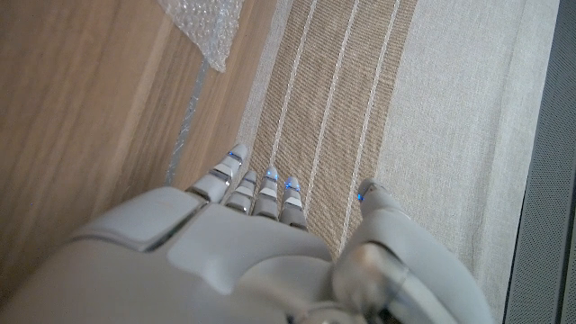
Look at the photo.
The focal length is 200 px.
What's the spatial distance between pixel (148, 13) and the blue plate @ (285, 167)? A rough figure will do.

I can't see the blue plate here.

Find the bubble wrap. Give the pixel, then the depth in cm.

(206, 22), 20 cm

